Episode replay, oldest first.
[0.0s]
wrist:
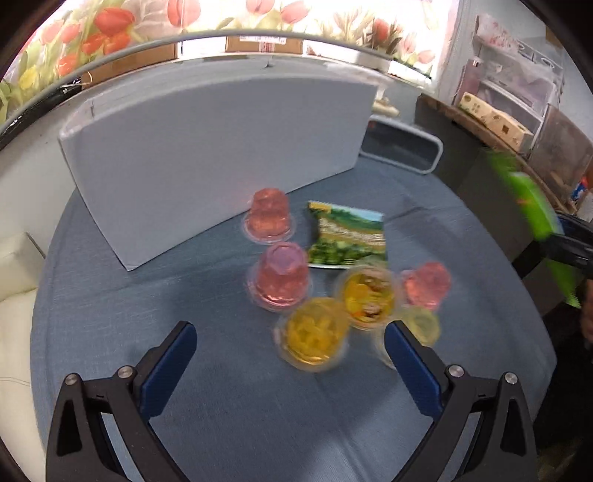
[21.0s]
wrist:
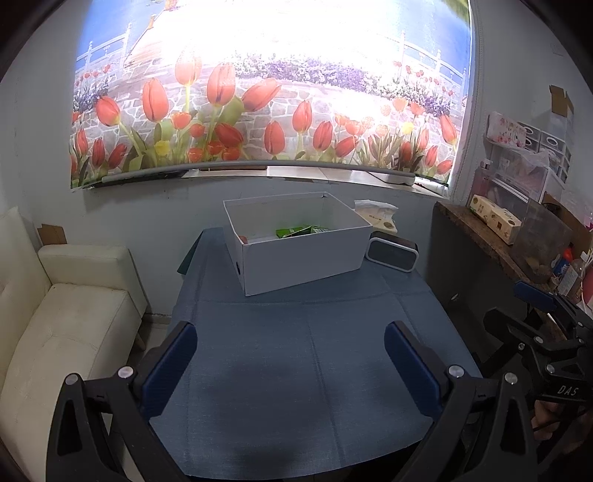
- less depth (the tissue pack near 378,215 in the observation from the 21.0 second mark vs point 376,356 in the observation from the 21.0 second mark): Point 376,356 in the observation from the 21.0 second mark
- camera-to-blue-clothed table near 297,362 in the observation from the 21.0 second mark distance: 33 cm
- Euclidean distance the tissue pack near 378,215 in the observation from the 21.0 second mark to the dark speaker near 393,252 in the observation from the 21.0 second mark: 12 cm
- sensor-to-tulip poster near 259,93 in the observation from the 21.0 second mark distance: 50 cm
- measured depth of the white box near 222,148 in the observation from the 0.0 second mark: 14 cm
